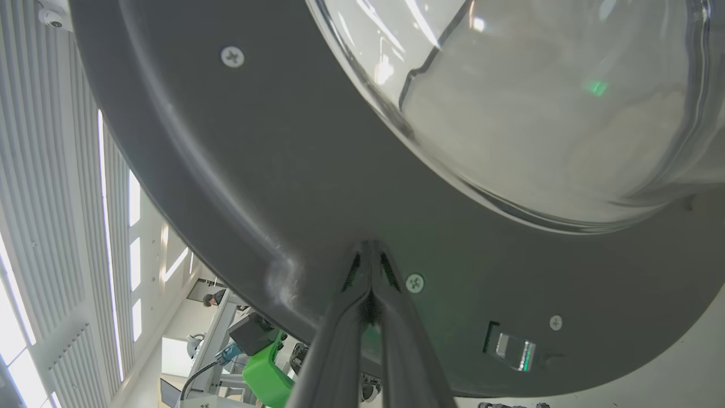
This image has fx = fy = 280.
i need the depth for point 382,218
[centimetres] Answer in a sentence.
Its depth is about 9.9 cm.
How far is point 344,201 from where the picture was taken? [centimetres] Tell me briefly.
About 9.7 cm from the camera.
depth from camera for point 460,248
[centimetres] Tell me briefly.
Approximately 10.7 cm.
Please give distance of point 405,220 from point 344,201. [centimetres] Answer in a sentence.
That's roughly 2.4 cm.
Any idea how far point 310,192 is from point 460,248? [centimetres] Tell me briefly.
~6.0 cm
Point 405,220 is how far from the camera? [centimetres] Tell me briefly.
Somewhere near 10.2 cm.
